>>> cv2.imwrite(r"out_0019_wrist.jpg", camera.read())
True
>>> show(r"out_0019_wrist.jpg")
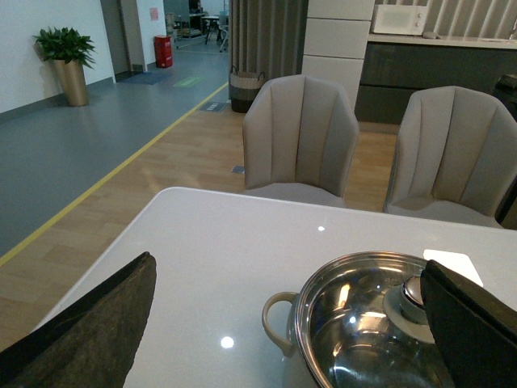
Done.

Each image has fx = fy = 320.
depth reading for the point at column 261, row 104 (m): 1.35
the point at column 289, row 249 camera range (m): 0.67
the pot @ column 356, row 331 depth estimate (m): 0.43
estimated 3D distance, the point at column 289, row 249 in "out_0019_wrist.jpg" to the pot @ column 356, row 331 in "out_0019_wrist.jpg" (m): 0.26
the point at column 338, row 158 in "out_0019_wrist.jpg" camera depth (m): 1.37
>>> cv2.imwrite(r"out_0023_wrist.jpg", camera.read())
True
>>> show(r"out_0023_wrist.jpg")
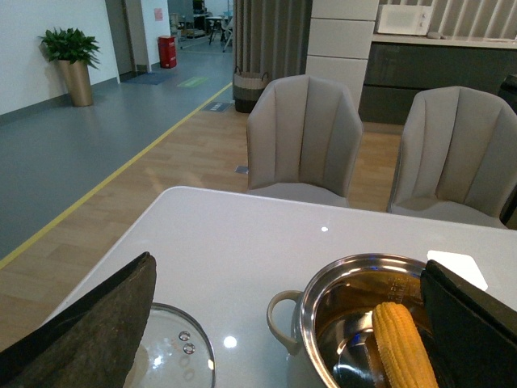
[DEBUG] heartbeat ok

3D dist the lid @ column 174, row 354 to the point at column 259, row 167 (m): 1.08
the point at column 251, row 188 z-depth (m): 1.50
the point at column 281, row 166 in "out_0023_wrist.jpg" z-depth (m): 1.51
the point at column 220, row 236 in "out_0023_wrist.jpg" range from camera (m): 0.70
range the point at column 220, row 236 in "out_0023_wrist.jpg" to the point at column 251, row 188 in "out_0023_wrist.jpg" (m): 0.81
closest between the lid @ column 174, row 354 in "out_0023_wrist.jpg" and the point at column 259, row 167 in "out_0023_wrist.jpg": lid @ column 174, row 354 in "out_0023_wrist.jpg"
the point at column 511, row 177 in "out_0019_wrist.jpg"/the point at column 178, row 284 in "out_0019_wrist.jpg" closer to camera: point at column 178, row 284 in "out_0019_wrist.jpg"
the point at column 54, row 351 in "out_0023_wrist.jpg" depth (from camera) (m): 0.06
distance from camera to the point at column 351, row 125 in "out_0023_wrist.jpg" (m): 1.30
